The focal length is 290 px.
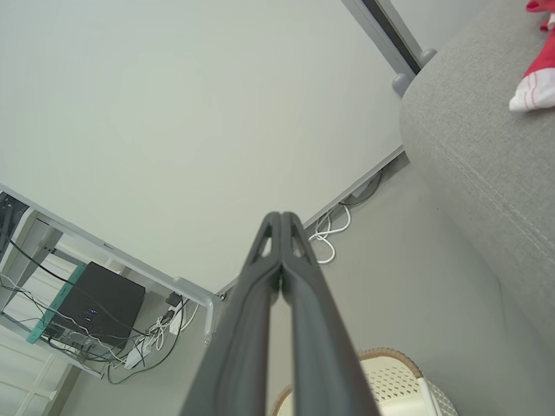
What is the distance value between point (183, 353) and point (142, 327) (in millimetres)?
864

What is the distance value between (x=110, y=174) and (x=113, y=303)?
1.612 m

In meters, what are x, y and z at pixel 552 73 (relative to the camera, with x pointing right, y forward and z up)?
(0.199, 0.189, 0.098)

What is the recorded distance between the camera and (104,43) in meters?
0.609

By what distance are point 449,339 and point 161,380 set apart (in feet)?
3.951

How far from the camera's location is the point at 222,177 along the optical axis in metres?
0.814

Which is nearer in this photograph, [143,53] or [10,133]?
[143,53]

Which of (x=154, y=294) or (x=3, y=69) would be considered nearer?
(x=3, y=69)

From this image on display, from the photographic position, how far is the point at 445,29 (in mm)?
608

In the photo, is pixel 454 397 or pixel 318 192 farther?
pixel 318 192

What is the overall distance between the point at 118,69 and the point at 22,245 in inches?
28.66

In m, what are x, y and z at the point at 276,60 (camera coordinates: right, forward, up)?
(-0.004, 0.641, 0.337)

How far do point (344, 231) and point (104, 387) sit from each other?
5.978 feet

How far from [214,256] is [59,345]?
5.191 ft

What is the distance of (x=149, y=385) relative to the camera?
1267 mm

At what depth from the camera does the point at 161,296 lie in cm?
196.4

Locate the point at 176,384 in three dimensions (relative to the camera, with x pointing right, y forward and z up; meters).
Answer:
(-0.400, 1.104, -0.696)

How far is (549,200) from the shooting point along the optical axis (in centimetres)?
17.7

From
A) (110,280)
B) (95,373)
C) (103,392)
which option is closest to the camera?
(103,392)

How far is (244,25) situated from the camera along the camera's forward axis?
1.962ft

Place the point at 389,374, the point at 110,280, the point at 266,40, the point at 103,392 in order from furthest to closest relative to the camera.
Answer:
1. the point at 110,280
2. the point at 103,392
3. the point at 266,40
4. the point at 389,374

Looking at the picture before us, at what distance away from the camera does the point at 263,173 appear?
809 mm

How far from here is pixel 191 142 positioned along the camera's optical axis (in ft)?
2.457
